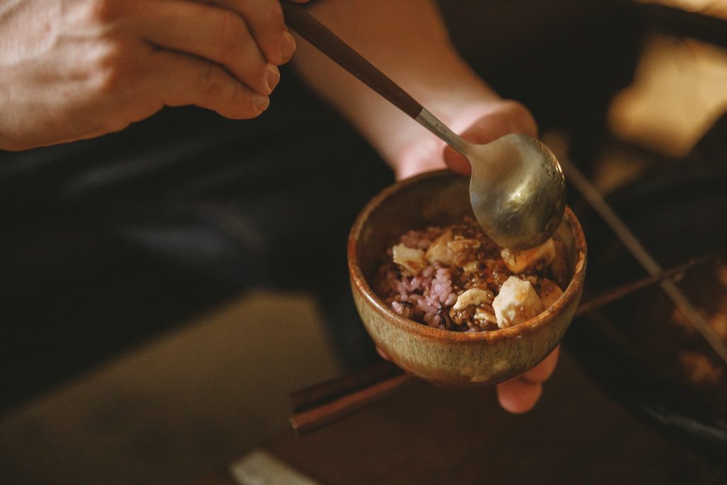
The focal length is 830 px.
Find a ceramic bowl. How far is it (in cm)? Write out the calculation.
Position in the image: (437, 342)
Edge pixels: (359, 216), (538, 362)
Span in pixels = √((538 − 359)² + (362 − 216)²) = 231 px
Physical span ≈ 10.3 cm
Depth = focal length × physical span ÷ span in pixels = 830 × 10.3 ÷ 231 = 37.0 cm
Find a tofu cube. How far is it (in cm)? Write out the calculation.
Position in the image: (516, 302)
Edge pixels: (497, 326), (532, 285)
Span in pixels = √((532 − 497)² + (326 − 285)²) = 54 px
Physical span ≈ 2.3 cm
Depth = focal length × physical span ÷ span in pixels = 830 × 2.3 ÷ 54 = 35.4 cm
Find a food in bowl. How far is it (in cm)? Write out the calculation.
Position in the image: (468, 278)
Edge pixels: (377, 275), (568, 281)
Span in pixels = √((568 − 377)² + (281 − 275)²) = 191 px
Physical span ≈ 9.1 cm
Depth = focal length × physical span ÷ span in pixels = 830 × 9.1 ÷ 191 = 39.5 cm
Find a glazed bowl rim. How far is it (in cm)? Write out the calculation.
Position in the image: (458, 335)
Edge pixels: (347, 256), (576, 298)
Span in pixels = √((576 − 347)² + (298 − 256)²) = 233 px
Physical span ≈ 10.2 cm
Depth = focal length × physical span ÷ span in pixels = 830 × 10.2 ÷ 233 = 36.3 cm
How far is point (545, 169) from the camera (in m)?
0.407
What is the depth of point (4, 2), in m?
0.383
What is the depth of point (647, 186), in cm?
51.1
